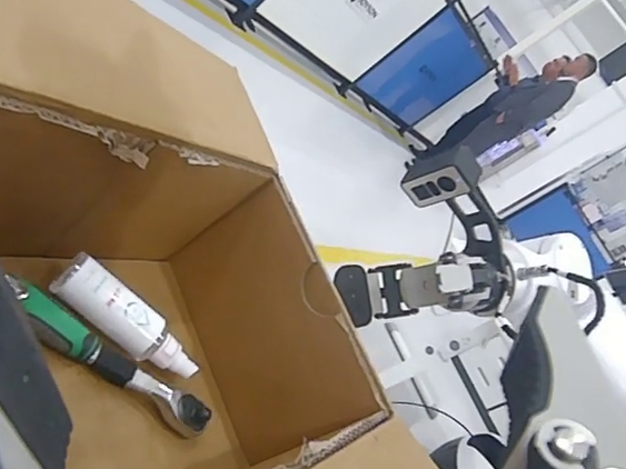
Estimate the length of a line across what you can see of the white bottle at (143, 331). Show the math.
True span ~ 14.3 cm
Edge pixels: (65, 269), (195, 373)
Span in pixels = sqrt((195 - 65)**2 + (373 - 269)**2) = 166 px
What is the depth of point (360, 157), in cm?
397.9
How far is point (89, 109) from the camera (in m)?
0.310
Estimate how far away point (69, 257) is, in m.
0.457
